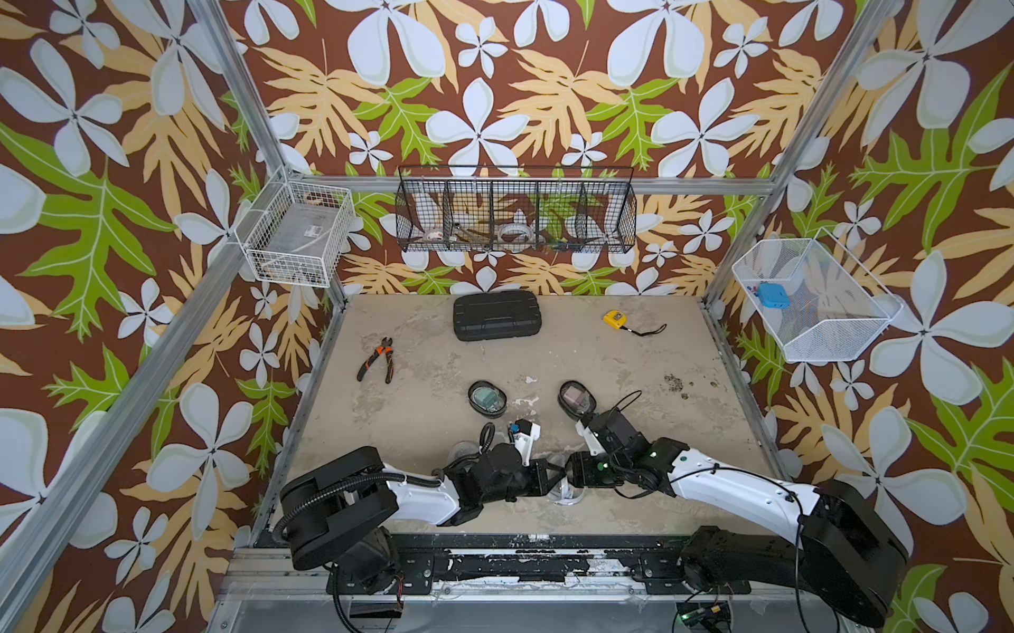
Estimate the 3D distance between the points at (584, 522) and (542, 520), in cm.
9.1
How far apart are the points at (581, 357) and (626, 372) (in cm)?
13.0
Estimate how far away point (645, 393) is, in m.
1.02
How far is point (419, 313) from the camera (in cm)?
120.1
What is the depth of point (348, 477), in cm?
47.2
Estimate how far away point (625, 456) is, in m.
0.66
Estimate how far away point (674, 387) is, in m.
1.03
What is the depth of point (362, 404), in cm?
99.5
